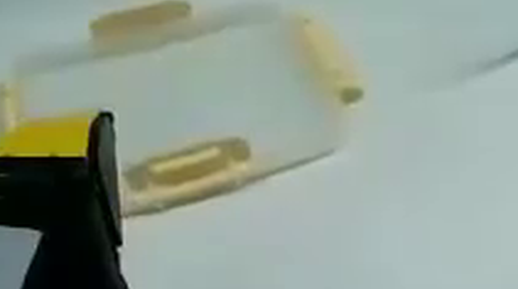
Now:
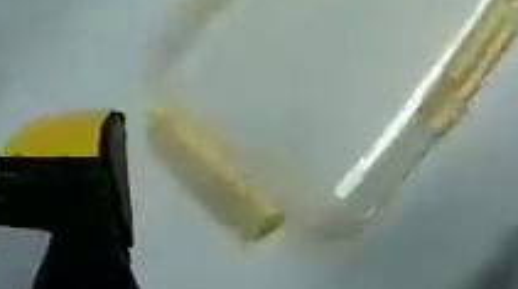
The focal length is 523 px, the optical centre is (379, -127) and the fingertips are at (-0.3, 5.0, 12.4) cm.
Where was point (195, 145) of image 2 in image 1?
[11, 115]
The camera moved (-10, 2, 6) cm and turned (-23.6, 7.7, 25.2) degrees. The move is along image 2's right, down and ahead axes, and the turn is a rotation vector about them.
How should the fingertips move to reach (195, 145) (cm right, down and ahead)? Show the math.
In image 1: (11, 115)
Lens distortion: too large to triangulate
Depth ≈ 17.3 cm
Right of the camera ≈ -7.1 cm
Down from the camera ≈ 10.6 cm
Offset = (right, down, depth) − fingertips = (-7.1, 10.6, 17.3) − (-0.3, 5.0, 12.4) = (-6.8, 5.6, 4.9) cm
If I closed now, would that point be between the fingertips? no
